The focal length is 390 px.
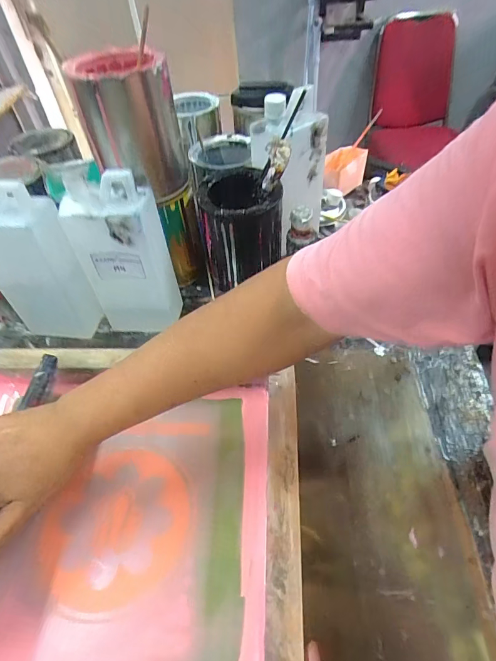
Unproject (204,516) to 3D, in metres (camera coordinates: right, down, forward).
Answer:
(-0.041, 0.176, 0.370)

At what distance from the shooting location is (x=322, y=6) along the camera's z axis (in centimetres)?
188.6

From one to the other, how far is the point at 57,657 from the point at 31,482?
0.474ft

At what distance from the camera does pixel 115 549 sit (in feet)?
1.21

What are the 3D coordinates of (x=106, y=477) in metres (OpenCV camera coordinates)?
(-0.150, 0.157, 0.415)

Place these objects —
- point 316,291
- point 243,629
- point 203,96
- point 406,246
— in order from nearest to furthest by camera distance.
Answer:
point 406,246, point 316,291, point 243,629, point 203,96

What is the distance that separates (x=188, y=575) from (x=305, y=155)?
50.9cm

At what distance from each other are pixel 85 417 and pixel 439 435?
372mm

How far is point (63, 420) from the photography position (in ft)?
1.09

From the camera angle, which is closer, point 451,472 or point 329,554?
point 451,472

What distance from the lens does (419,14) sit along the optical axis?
1.85 m

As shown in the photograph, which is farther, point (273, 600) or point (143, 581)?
point (143, 581)

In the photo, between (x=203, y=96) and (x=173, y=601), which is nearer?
(x=173, y=601)

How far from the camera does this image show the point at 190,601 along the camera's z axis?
1.086 feet

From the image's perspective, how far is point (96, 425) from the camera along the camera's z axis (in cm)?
33.5

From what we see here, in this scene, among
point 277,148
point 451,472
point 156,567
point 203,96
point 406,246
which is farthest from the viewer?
point 203,96

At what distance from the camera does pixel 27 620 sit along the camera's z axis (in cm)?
34.1

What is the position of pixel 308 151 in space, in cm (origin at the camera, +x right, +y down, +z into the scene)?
(8.2, -24.3, 52.8)

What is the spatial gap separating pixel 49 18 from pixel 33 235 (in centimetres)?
211.0

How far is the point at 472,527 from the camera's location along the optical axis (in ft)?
1.23

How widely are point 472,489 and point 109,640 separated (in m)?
0.36

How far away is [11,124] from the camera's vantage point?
1708mm

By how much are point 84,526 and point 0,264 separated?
0.31m
